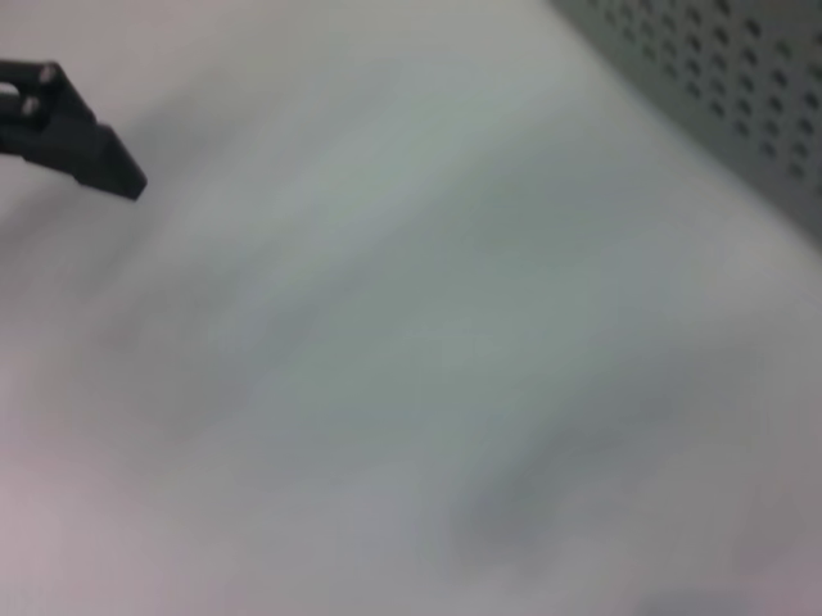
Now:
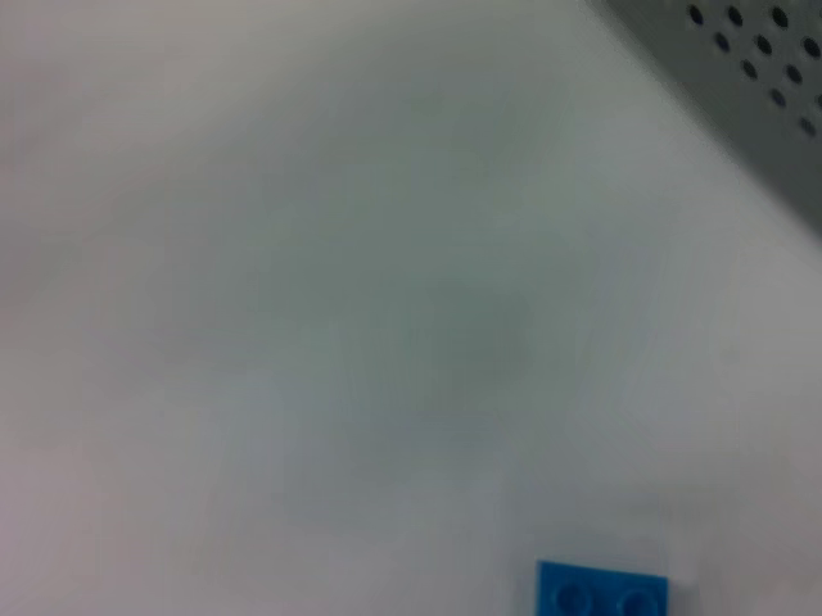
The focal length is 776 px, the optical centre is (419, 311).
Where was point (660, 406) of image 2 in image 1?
[731, 453]
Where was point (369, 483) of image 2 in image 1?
[472, 533]
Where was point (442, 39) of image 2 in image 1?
[518, 154]
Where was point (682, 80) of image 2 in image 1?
[721, 163]
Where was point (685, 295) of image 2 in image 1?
[748, 351]
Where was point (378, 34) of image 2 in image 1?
[466, 158]
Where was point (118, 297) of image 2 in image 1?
[273, 389]
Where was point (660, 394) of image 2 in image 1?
[730, 443]
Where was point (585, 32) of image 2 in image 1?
[640, 132]
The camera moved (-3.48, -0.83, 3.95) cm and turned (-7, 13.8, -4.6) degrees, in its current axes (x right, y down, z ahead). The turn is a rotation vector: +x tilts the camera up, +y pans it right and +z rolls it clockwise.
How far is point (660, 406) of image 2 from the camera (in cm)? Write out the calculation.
In image 1: (731, 453)
Lens distortion: small
Corrected for the turn = (731, 453) rotated by (7, -13.8, 4.6) degrees = (519, 366)
Shift in x = 519 − 660 = -141 px
Pixels from centre = 519 − 419 = 100 px
Depth = (focal length × move right − pixels from centre × move ahead) / shift = (776 × (-3.48) − 100 × 3.95) / (-141) = (-2700.48 − 395) / (-141) = -3095.48 / (-141) = 22.0 cm
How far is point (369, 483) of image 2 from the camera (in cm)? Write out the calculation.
In image 1: (472, 533)
Lens distortion: small
Corrected for the turn = (472, 533) rotated by (7, -13.8, 4.6) degrees = (271, 432)
Shift in x = 271 − 369 = -98 px
Pixels from centre = 271 − 419 = -148 px
Depth = (focal length × move right − pixels from centre × move ahead) / shift = (776 × (-3.48) − (-148) × 3.95) / (-98) = (-2700.48 − (-584.6)) / (-98) = -2115.88 / (-98) = 21.6 cm
